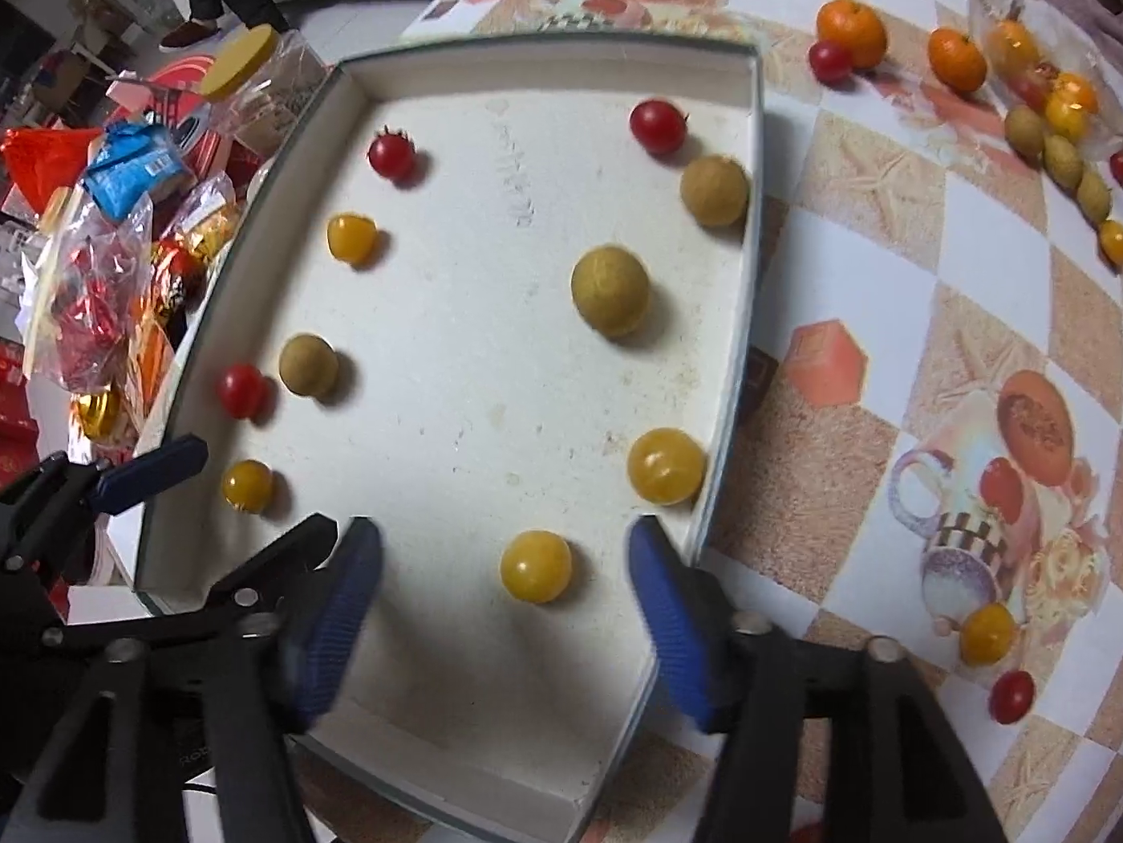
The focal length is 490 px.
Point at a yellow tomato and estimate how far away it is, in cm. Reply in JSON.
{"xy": [539, 558], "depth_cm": 13.5}
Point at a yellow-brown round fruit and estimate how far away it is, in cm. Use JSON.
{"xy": [610, 283], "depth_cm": 14.0}
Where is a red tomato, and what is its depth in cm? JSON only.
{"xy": [659, 127], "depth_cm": 15.5}
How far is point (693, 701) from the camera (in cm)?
6.2
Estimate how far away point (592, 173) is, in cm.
17.8
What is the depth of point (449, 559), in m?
0.160
